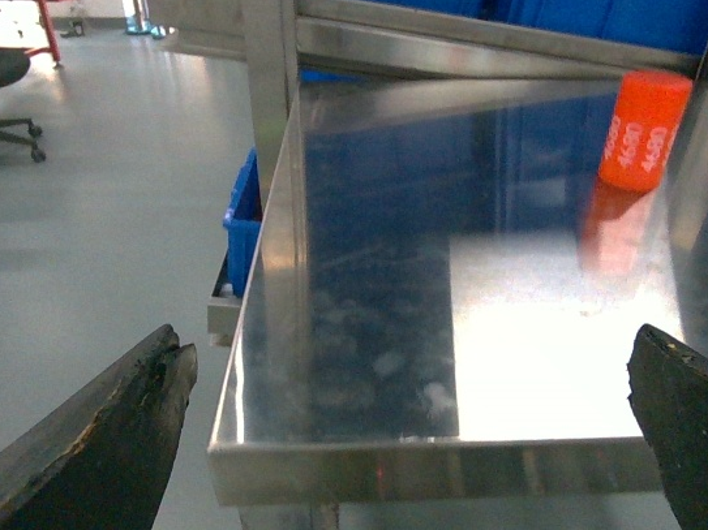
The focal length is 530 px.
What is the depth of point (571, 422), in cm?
22.8
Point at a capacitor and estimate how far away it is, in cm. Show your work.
Pixel: (644, 129)
Edges: (611, 121), (672, 138)
Size in the image = sqrt((672 - 611)^2 + (138 - 121)^2) = 63 px
True size ≈ 4.5 cm
Distance = focal length * true size / size in the image = 530 * 4.5 / 63 = 37.9 cm
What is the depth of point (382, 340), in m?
0.270
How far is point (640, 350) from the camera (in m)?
0.098
